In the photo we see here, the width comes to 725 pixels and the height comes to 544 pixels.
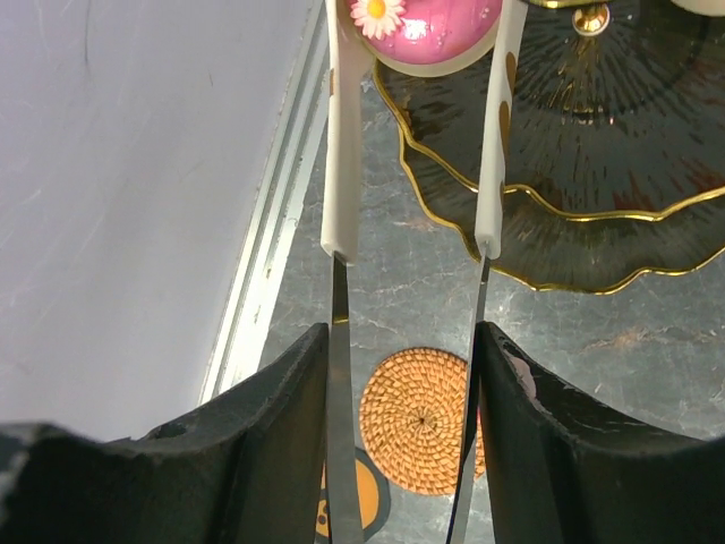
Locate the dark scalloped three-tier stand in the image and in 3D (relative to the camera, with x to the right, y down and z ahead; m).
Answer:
[648, 181], at (0.115, -0.036, 0.186)

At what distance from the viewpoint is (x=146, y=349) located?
0.429 metres

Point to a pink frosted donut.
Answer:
(420, 23)

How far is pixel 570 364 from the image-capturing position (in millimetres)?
321

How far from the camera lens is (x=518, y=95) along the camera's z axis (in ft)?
0.720

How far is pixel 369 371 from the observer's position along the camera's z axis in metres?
0.382

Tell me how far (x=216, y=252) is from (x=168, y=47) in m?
0.178

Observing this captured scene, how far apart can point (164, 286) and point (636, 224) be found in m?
0.364

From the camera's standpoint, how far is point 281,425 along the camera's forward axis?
3.39 inches

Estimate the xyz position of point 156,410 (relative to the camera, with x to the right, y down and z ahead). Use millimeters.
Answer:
(-184, 126, 461)

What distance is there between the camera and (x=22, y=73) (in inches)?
11.33

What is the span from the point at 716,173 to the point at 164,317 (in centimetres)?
40.9

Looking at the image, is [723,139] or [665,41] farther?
[665,41]

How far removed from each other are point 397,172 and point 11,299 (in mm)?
267

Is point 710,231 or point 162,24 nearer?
point 710,231

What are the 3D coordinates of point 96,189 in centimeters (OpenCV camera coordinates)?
(-17.7, -5.5, 34.7)

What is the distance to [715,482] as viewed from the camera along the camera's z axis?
0.117 ft

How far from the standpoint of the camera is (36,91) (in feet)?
0.973
